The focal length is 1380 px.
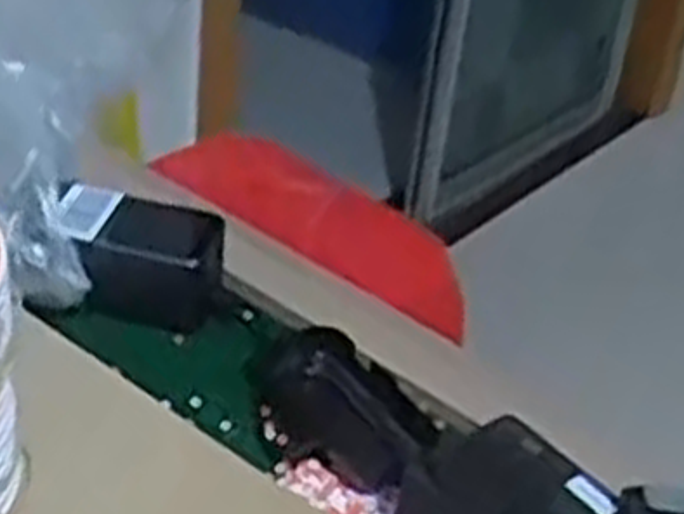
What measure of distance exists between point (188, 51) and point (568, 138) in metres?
0.945

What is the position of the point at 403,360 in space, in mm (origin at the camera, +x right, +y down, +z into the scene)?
(32, 54, 727)

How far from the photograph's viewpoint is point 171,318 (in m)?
0.759

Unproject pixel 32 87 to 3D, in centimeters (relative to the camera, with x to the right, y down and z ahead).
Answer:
(-18.2, -9.9, 81.4)

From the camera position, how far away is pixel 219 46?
1.602 m

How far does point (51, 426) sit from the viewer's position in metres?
0.667

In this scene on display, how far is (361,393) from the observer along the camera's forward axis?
718 mm

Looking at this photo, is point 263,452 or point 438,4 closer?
point 263,452

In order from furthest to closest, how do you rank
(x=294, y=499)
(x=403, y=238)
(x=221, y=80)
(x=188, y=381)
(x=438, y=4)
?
(x=438, y=4), (x=221, y=80), (x=403, y=238), (x=188, y=381), (x=294, y=499)

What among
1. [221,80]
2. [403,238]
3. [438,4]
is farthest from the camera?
[438,4]

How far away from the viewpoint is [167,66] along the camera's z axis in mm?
1625

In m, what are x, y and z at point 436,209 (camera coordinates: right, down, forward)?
(0.166, -0.083, 2.476)

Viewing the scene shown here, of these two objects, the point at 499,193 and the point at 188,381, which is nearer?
the point at 188,381

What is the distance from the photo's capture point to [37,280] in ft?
2.459

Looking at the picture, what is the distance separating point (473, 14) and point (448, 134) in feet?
0.638

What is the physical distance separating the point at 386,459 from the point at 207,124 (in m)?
1.054

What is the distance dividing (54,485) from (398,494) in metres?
0.160

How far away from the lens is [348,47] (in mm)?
2685

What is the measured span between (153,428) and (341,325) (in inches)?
4.78

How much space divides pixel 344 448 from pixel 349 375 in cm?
4.9

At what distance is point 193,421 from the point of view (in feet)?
2.324

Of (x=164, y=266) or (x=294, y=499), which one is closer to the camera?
(x=294, y=499)

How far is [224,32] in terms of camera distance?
5.288 feet
